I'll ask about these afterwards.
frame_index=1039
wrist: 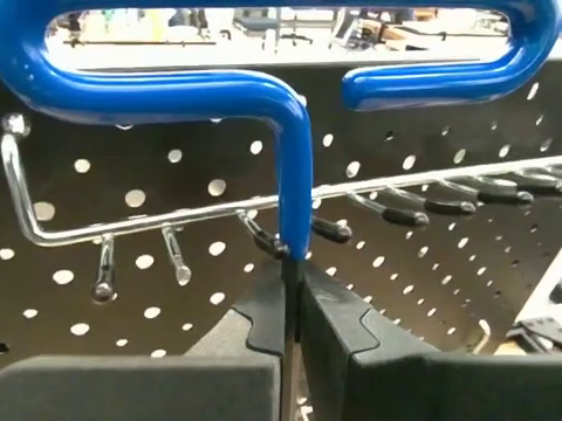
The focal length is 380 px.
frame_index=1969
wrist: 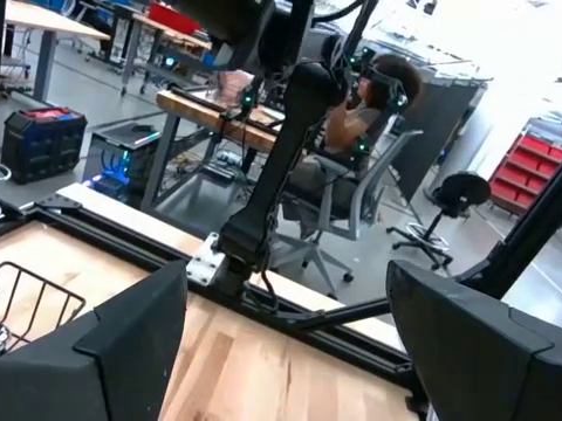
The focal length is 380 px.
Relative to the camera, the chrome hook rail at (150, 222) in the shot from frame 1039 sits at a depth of 11.5 centimetres.
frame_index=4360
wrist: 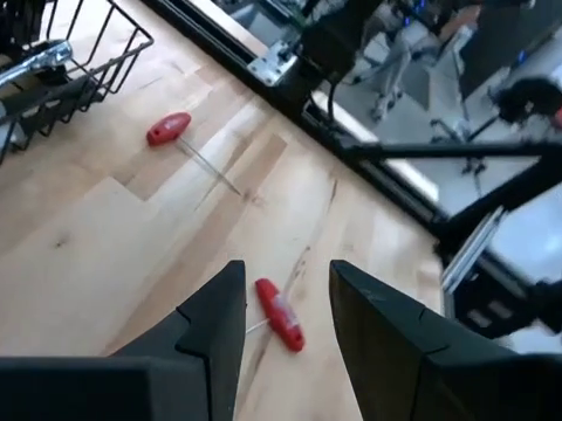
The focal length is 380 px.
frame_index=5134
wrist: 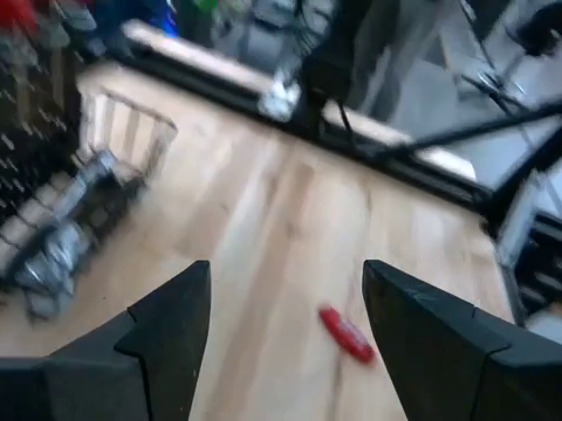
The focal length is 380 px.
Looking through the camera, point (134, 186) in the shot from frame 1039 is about 10.8 centimetres away.
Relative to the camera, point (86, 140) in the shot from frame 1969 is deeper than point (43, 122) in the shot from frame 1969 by 57.6 centimetres.
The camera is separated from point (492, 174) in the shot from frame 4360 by 383.2 centimetres.
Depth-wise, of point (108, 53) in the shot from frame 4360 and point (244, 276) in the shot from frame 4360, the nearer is point (244, 276) in the shot from frame 4360.
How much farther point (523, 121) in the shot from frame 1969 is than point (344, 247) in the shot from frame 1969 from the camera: 173.7 centimetres.
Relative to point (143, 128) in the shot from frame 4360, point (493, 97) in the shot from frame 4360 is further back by 326.5 centimetres.
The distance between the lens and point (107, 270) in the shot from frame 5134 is 38.2 centimetres.
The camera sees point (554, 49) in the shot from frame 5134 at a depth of 332.6 centimetres.
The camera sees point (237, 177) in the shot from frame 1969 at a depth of 319.3 centimetres.
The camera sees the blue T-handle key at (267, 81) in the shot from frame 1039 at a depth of 7.2 centimetres.
